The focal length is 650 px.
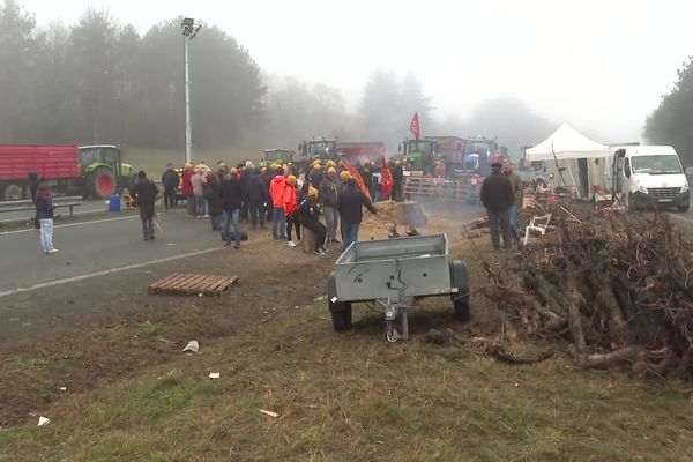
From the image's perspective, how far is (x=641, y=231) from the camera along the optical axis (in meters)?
6.19

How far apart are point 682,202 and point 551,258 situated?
53.1ft

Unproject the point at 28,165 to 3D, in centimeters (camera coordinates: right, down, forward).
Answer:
(-1326, -272, 2702)

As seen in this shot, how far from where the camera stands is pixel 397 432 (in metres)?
4.35

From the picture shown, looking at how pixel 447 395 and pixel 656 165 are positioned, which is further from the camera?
pixel 656 165

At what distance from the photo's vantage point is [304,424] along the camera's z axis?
14.7 ft

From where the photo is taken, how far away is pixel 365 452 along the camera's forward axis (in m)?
4.09

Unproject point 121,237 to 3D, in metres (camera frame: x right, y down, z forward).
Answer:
(-5.52, 0.16, 15.94)

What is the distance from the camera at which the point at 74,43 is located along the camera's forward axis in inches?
2296

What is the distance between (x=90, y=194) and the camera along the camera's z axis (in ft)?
94.5

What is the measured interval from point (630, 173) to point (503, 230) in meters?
11.2

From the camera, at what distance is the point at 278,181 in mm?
14758

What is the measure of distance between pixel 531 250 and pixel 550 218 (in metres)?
3.95

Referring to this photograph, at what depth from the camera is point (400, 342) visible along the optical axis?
6605 mm

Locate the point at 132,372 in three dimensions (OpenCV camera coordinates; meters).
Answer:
(-2.20, 1.45, 6.66)

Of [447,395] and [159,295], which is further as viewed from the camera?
[159,295]

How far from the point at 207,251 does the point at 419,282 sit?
26.9 ft

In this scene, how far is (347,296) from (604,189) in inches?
794

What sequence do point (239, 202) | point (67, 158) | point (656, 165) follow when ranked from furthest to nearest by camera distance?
point (67, 158), point (656, 165), point (239, 202)

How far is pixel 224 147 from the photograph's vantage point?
2621 inches

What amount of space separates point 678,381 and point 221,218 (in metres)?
12.8

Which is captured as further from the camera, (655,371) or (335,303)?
(335,303)

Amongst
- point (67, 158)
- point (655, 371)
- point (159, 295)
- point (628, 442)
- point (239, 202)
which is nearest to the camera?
point (628, 442)
